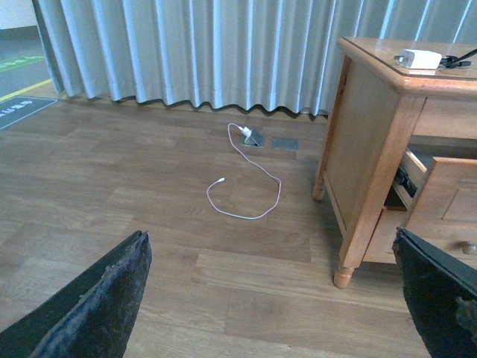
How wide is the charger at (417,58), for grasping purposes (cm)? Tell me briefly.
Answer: My estimate is 2.9cm.
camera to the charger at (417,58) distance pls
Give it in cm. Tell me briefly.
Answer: About 44.6cm.
